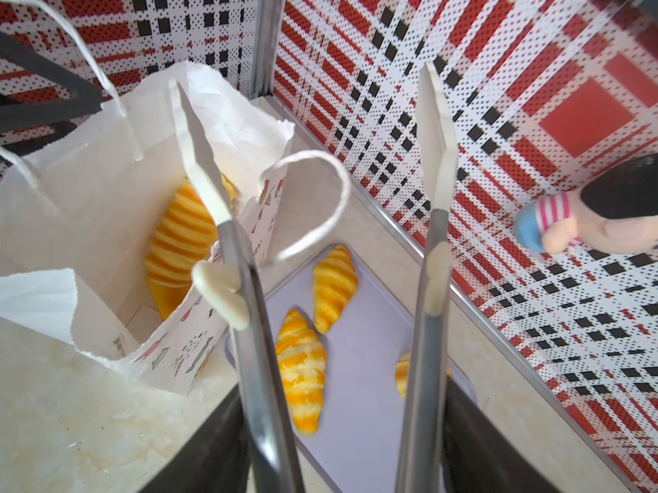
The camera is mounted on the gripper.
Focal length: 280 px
Guess how far the point at (213, 461) is from the lens. I need it in mm. I'd say 68 mm.
i need the depth for the point at (92, 352)
I need it in mm. It's roughly 152 mm from the lens.
300 mm — is the point at (311, 262) closer than that to the camera? no
Depth of the point at (371, 431) from the viewer? I need it in mm. 410 mm, roughly.
What's the range from the camera to the point at (142, 261)? I need it in mm. Close to 350 mm.
Depth of the point at (374, 350) from the viewer? I need it in mm. 466 mm from the camera.
Checking: how far is the point at (200, 395) from my camera right now? I need it in mm. Somewhere near 369 mm.
